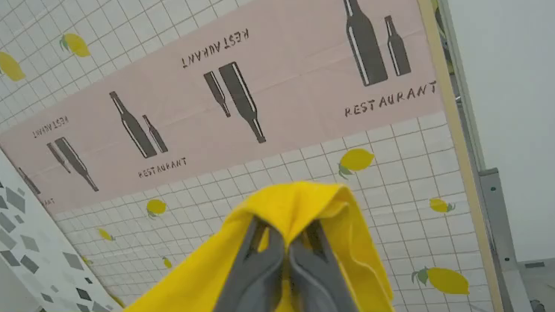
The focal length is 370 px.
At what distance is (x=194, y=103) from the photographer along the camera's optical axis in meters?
0.838

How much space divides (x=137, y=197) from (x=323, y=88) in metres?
0.635

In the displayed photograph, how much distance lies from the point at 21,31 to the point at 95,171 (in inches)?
15.77

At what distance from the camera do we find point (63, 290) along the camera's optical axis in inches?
56.94

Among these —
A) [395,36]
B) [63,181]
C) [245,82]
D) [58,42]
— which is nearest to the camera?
[395,36]

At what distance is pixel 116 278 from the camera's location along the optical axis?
1274 millimetres

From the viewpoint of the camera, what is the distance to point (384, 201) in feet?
2.603

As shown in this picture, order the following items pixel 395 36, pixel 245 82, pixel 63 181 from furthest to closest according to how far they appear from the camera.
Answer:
pixel 63 181, pixel 245 82, pixel 395 36

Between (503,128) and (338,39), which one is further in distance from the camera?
(503,128)

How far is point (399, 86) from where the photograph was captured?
0.681 meters

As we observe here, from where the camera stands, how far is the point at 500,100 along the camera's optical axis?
79.5 cm

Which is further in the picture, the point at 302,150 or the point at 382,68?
the point at 302,150

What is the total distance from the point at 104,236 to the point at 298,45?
899mm

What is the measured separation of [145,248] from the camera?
1.143 m

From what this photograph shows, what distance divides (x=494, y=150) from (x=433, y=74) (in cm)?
32.3

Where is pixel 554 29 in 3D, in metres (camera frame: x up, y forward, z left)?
(0.244, 0.709, -0.533)

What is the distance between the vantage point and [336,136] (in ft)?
2.503

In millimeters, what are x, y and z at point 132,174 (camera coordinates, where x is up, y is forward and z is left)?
(-51, 1007, 399)

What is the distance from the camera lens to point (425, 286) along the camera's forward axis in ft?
2.817

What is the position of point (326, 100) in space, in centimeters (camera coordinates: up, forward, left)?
(11.0, 73.7, -9.8)

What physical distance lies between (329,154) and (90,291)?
3.745ft

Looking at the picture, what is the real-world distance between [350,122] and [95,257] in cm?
102.8
